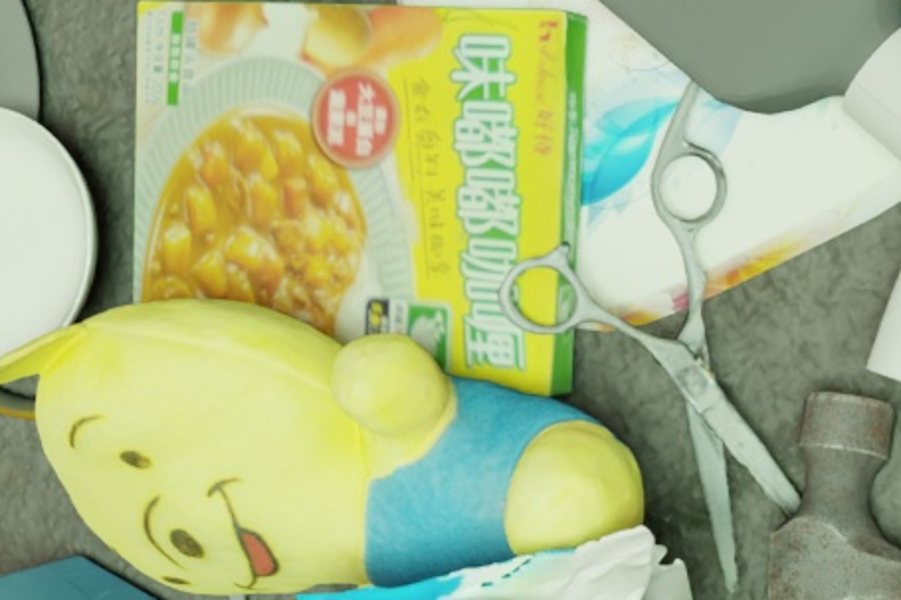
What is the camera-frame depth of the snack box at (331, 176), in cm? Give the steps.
Edge pixels: (134, 193), (580, 193)
True span parallel to the image plane ≈ 15.8 cm
Span in pixels = 580 - 134 = 446 px
Focal length ≈ 1820 px
Depth = focal length * true span / span in pixels = 1820 * 15.8 / 446 = 64.5 cm
